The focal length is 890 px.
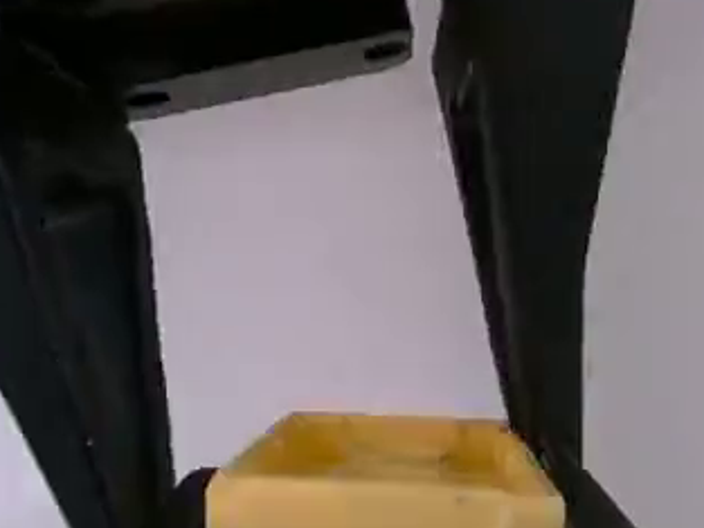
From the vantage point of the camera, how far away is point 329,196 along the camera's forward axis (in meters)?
0.357

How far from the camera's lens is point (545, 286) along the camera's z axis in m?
0.102

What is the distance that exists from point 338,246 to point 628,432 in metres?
0.128

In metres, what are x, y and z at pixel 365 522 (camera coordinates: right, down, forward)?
(0.001, 0.023, 0.080)

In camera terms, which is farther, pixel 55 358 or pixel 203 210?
pixel 203 210

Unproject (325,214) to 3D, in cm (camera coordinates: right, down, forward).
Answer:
(-1.0, -2.0, 35.5)

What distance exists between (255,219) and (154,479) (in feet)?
0.812

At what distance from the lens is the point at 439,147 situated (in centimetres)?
34.8

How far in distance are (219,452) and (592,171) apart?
0.264 m

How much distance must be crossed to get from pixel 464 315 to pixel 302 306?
0.210ft

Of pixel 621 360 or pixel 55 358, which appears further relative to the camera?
pixel 621 360

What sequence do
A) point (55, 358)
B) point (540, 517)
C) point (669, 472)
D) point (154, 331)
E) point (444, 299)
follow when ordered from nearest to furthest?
1. point (540, 517)
2. point (55, 358)
3. point (154, 331)
4. point (669, 472)
5. point (444, 299)

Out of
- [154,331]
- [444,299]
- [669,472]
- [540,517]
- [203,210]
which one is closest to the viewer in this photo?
[540,517]

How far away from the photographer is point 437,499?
0.080 m

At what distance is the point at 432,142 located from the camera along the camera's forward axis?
349 millimetres

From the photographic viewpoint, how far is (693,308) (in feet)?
0.979

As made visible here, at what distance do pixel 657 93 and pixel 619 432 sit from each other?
0.127 m

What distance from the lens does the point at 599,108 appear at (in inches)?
3.81

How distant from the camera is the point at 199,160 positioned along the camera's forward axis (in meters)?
0.383

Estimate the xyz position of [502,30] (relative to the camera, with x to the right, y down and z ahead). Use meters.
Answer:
(0.016, -0.026, 0.094)

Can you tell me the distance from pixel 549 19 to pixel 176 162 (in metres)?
0.309

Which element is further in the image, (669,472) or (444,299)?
(444,299)

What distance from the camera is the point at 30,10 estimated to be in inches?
4.28
